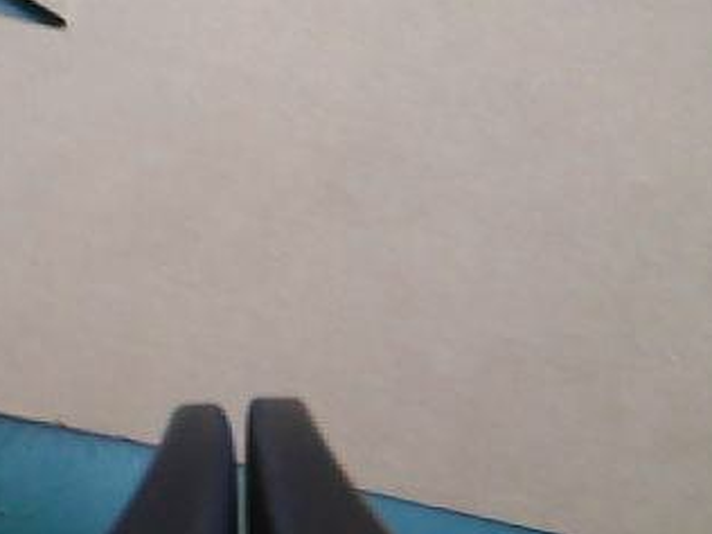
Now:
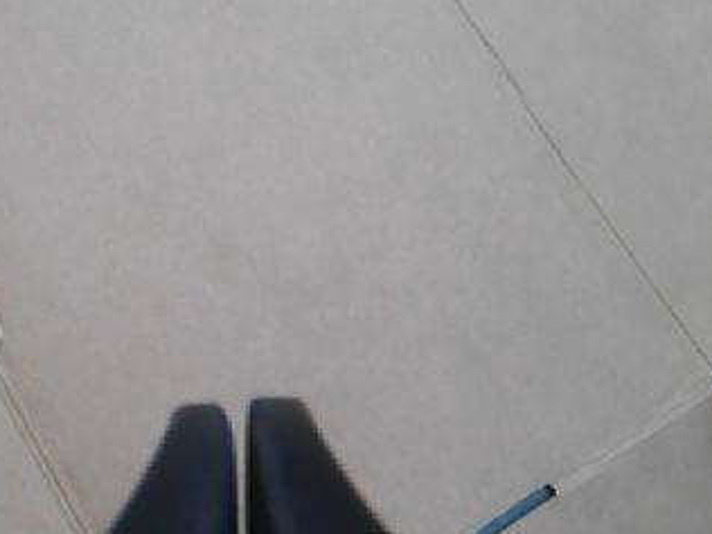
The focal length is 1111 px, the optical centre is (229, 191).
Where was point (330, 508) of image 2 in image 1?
on the gripper
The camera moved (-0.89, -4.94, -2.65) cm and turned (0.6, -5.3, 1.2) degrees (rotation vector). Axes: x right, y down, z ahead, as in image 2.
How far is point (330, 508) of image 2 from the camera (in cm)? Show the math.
Same point in image 1: it moves with the camera, so can't triangulate
Estimated depth ~ 9.2 cm
